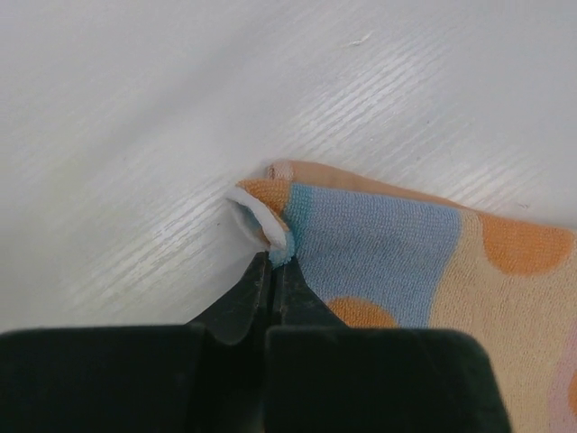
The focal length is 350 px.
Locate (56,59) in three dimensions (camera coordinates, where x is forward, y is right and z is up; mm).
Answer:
(136, -92, 63)

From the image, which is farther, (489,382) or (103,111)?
(103,111)

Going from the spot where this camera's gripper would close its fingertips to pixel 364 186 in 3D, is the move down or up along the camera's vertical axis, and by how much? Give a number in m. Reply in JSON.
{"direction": "up", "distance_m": 0.031}

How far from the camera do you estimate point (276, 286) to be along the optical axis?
0.343 feet

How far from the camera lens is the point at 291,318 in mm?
79

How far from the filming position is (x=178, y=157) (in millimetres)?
144

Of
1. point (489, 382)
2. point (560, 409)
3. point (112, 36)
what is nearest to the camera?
point (489, 382)

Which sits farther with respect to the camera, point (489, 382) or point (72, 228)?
point (72, 228)

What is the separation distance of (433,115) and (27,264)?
182 mm

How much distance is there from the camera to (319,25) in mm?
143

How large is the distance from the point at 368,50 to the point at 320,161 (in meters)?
0.050

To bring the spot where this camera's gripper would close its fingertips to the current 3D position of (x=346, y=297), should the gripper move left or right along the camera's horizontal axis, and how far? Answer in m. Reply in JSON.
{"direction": "right", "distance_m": 0.029}

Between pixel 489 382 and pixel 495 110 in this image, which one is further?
pixel 495 110

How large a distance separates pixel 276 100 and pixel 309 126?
0.057ft

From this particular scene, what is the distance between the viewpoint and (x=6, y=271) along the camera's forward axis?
0.473 ft

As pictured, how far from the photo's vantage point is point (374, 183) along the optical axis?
0.148 metres

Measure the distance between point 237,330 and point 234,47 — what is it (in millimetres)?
116

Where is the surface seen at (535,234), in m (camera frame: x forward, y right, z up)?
(0.148, 0.103, -0.005)

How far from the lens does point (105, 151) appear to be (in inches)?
5.58

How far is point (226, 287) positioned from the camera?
153 mm

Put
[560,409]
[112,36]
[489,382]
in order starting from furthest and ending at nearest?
[560,409], [112,36], [489,382]

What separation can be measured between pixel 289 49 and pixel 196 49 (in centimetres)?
3.7

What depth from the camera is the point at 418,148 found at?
15.2cm

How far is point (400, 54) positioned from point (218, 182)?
0.306ft

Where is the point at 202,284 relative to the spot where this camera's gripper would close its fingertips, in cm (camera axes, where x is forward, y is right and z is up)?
(0.2, -3.2, -1.1)

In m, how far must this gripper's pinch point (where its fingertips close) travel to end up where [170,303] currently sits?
0.050

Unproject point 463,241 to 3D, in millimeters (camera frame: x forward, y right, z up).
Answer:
(144, 71, -8)
